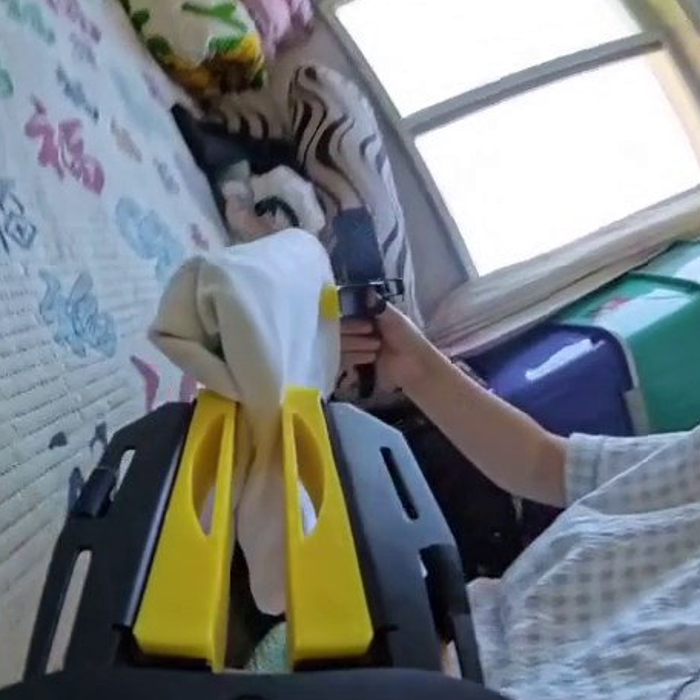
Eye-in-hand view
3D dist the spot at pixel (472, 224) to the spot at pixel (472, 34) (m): 0.82
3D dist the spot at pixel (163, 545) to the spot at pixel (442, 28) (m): 2.01
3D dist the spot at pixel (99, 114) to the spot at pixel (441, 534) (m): 0.59
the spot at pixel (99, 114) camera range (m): 0.44
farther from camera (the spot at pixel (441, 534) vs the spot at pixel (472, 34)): spot at pixel (472, 34)
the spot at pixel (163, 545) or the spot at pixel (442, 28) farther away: spot at pixel (442, 28)
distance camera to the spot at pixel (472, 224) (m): 1.57
